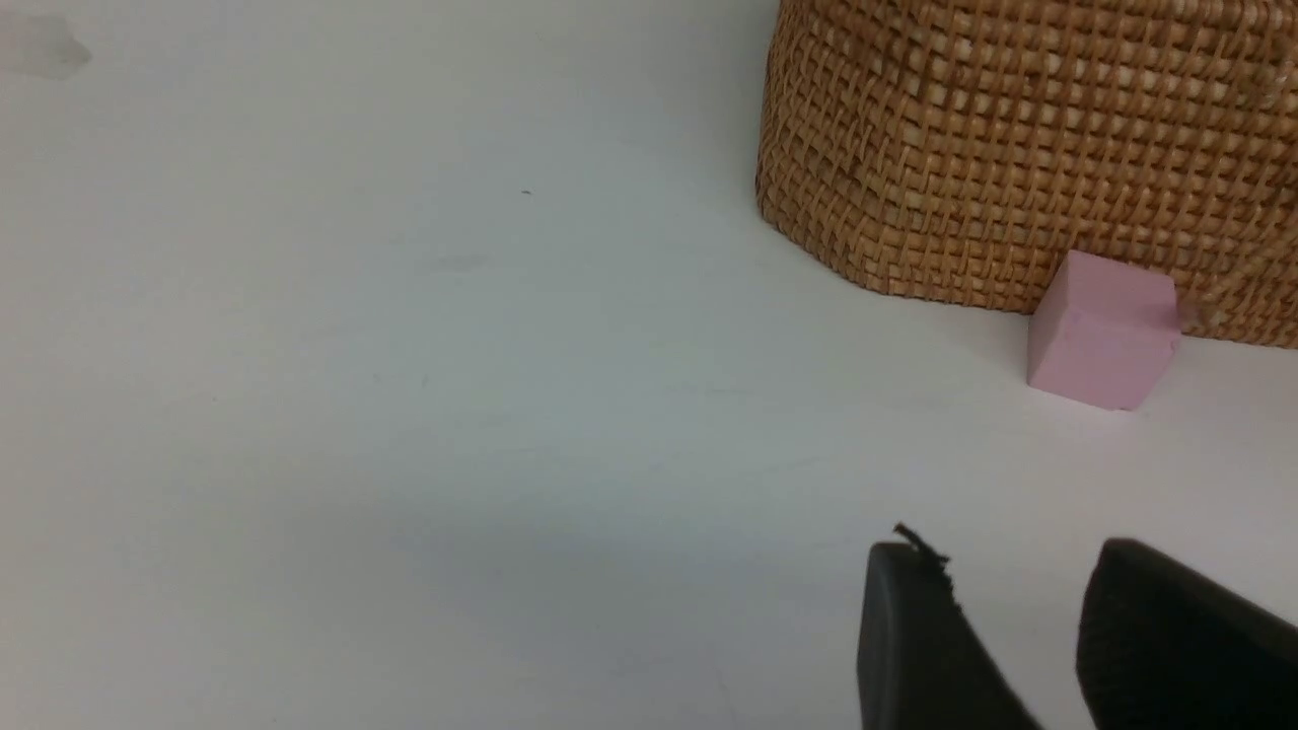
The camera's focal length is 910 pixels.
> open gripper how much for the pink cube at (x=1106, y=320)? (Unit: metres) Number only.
0.045
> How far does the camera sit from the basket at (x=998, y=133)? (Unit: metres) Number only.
0.278
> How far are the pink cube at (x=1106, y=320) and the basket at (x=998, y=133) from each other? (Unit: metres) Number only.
0.066
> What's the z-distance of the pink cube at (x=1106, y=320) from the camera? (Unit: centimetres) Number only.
28.1
